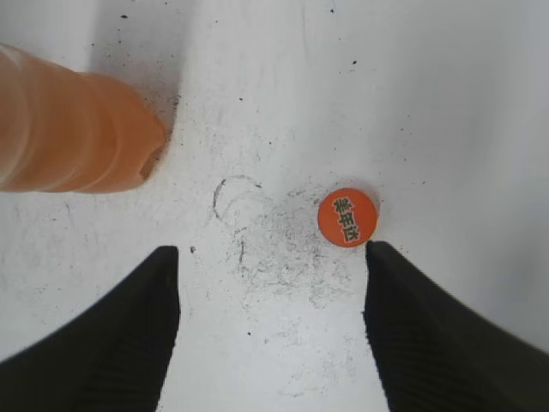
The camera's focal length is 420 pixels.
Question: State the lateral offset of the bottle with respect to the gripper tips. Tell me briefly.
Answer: Close to 71mm to the left.

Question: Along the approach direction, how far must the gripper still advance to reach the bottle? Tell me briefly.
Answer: Roughly 56mm ahead of the tips.

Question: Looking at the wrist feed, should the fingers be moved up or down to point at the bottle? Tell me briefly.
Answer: Up, as the camera sees it.

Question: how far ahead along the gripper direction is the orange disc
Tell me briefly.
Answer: Around 81mm to go.

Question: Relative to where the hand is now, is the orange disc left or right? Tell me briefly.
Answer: Right, I think.

